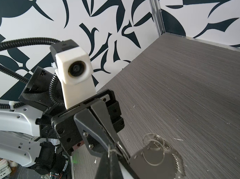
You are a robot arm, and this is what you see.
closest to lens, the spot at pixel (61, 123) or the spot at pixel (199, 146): The spot at pixel (61, 123)
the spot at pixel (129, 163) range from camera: 110mm
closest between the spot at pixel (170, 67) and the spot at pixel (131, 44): The spot at pixel (170, 67)
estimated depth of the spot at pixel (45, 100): 193mm
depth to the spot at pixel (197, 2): 466mm
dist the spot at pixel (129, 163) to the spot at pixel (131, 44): 670mm
